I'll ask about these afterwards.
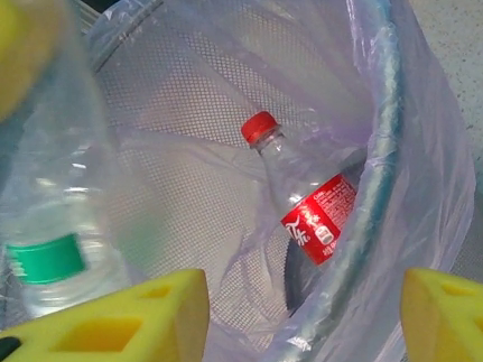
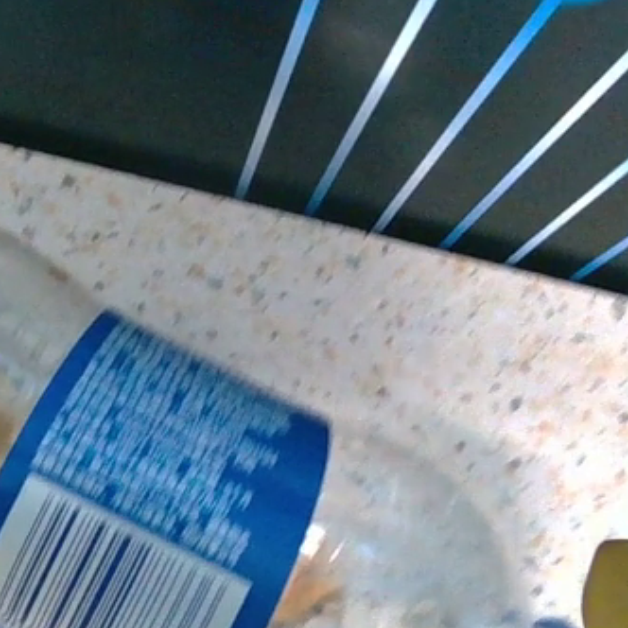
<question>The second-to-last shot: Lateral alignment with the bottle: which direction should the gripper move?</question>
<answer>Right</answer>
